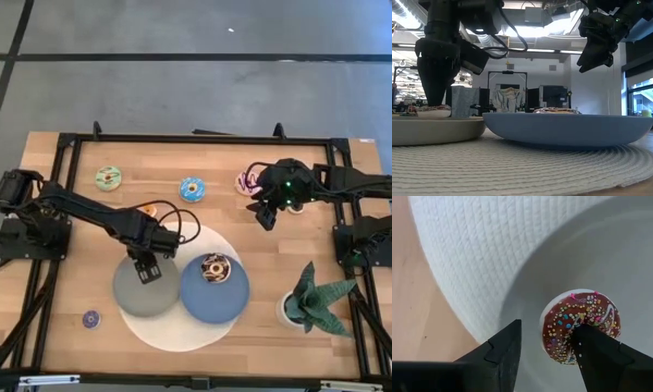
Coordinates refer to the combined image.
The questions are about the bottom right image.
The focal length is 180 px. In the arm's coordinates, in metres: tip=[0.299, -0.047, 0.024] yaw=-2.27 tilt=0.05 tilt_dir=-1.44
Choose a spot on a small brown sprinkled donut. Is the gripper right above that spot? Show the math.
Small brown sprinkled donut: pixel (560, 323)
Spot straight below the gripper: (543, 327)
Gap right in the image ≈ 0.008 m
Gap up in the image ≈ 0.009 m
Image right, in the arm's axes = (cos(yaw), sin(yaw)) = (cos(-2.27), sin(-2.27)) = (-0.644, -0.765)
Image up, in the arm's axes = (-sin(yaw), cos(yaw)) = (0.765, -0.644)
Move = gap right * image right + gap up * image up = 0.008 * (-0.644, -0.765) + 0.009 * (0.765, -0.644) = (0.002, -0.012) m
Goal = tip + move = (0.299, -0.047) + (0.002, -0.012) = (0.301, -0.059) m
Length of the move = sqrt(0.002^2 + (-0.012)^2) = 0.012 m
Lined up (within 0.02 m)? 0.012 < 0.02, so yes
